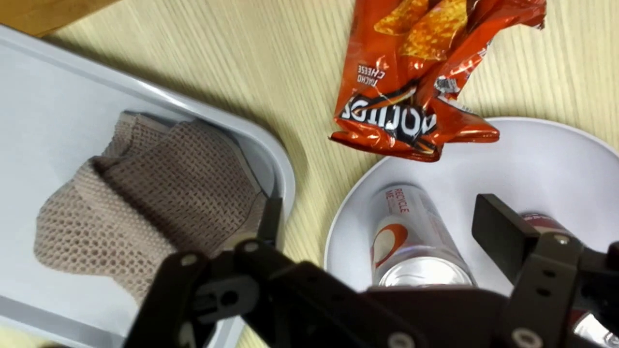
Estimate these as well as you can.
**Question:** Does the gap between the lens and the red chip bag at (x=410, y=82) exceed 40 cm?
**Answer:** No.

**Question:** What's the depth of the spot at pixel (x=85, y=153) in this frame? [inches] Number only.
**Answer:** 11.9

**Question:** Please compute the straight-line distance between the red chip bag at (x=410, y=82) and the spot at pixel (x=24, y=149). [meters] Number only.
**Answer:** 0.323

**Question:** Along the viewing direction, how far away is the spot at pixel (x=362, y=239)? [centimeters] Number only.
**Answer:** 31.0

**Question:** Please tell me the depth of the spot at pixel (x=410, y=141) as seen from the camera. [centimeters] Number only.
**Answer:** 20.6

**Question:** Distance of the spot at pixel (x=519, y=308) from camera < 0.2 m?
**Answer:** Yes.

